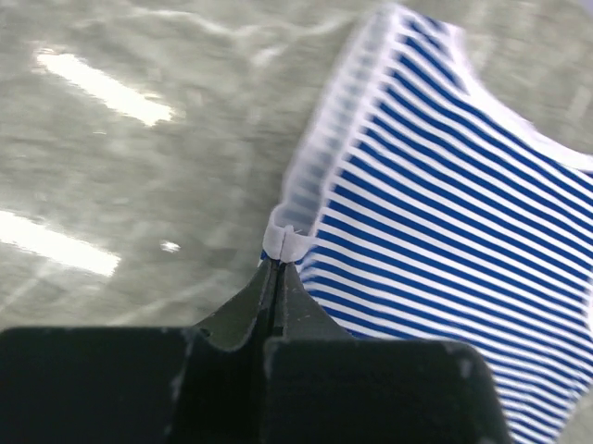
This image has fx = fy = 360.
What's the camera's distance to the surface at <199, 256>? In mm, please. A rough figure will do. The depth is 214mm.
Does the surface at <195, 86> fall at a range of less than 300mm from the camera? Yes
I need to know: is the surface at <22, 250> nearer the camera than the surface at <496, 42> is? Yes
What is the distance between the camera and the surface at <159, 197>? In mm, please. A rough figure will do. It's 200mm away.
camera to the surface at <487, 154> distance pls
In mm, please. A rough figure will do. Somewhere near 252mm.
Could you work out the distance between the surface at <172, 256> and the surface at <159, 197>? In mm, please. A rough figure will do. Looks like 35mm.
